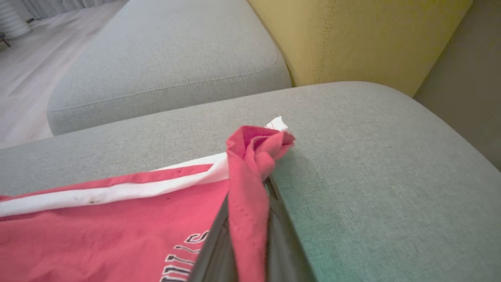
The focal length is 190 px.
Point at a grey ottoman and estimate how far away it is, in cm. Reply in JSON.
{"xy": [181, 53], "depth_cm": 41.5}
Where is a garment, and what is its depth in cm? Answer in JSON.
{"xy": [126, 240], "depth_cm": 13.3}
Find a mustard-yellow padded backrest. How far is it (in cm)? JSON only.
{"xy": [374, 41], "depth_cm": 33.9}
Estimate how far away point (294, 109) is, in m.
0.254
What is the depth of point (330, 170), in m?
0.184
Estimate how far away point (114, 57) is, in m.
0.427
